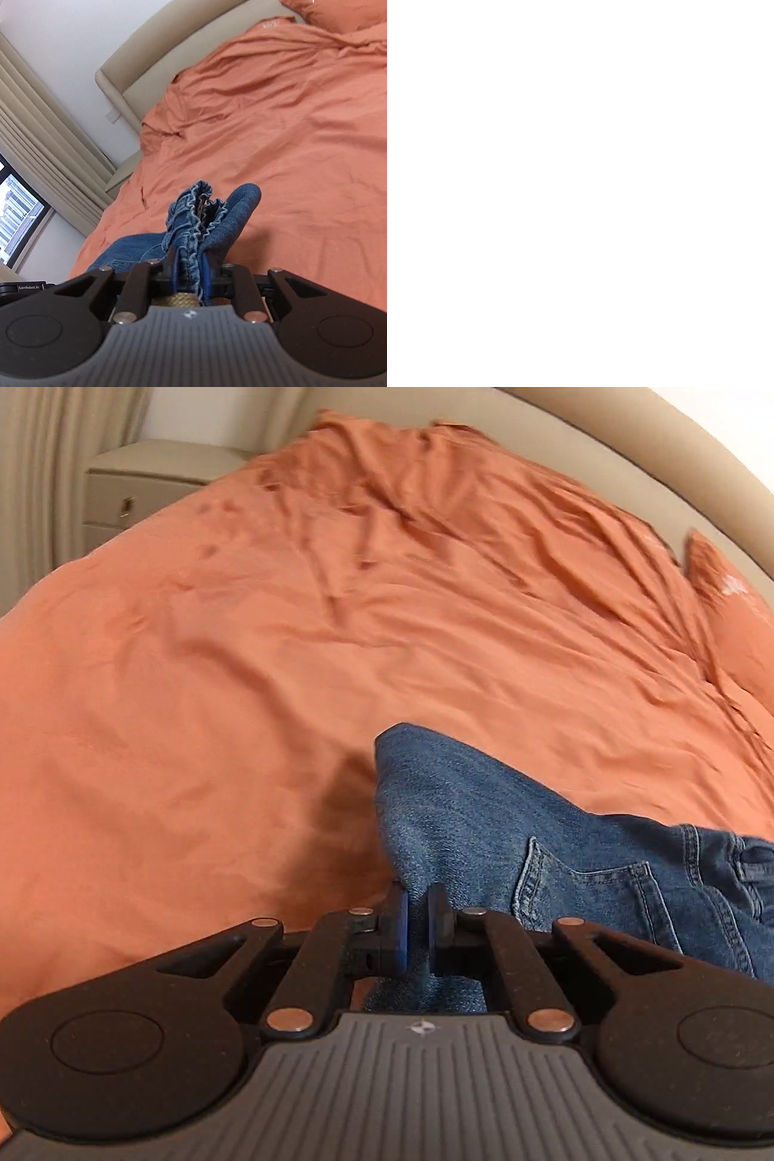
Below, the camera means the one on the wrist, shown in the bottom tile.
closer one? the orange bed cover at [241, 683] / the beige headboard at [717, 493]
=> the orange bed cover
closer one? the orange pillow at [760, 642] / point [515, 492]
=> point [515, 492]
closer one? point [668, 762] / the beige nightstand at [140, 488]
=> point [668, 762]
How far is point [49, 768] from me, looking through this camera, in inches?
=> 8.3 in
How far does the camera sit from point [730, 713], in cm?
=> 70.8 cm
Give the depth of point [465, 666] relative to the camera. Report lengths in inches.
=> 17.0 in
